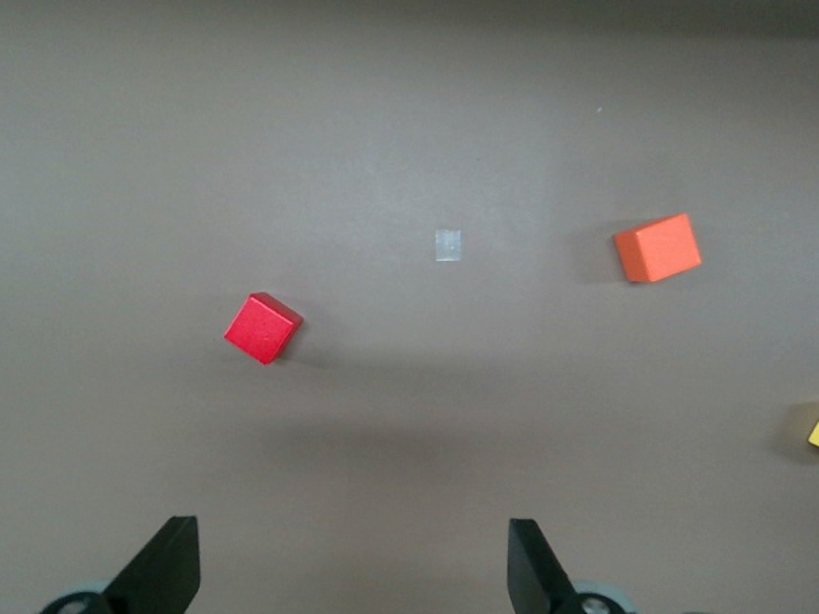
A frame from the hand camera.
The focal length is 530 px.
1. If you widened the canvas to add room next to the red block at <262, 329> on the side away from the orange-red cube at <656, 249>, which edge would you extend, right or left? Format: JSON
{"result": "left"}
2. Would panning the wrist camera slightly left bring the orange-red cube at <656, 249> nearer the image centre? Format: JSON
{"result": "no"}
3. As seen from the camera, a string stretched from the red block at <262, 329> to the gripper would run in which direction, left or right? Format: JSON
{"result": "right"}
